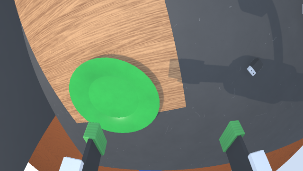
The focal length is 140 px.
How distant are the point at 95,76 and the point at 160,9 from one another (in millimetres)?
146

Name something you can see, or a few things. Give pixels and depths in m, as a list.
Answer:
- plate [114, 95]: 0.239 m

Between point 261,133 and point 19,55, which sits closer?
point 261,133

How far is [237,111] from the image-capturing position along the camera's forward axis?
0.261 meters

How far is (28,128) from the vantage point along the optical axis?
442 millimetres

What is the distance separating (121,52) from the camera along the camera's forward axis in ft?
0.655

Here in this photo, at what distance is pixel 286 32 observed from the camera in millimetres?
157

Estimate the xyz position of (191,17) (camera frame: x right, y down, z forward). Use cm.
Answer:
(5.4, -9.2, 16.9)

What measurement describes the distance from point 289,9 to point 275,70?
126mm

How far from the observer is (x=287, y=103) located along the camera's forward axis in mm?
249

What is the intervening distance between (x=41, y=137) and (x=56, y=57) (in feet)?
1.951

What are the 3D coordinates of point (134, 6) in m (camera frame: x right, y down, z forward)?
(-0.022, -0.104, 0.163)

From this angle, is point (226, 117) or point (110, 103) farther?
point (226, 117)

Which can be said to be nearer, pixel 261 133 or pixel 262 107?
pixel 262 107

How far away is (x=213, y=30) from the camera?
0.176 meters

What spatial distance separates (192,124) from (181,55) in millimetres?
156

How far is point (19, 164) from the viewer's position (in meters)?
0.333

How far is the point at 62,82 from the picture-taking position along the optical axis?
233mm
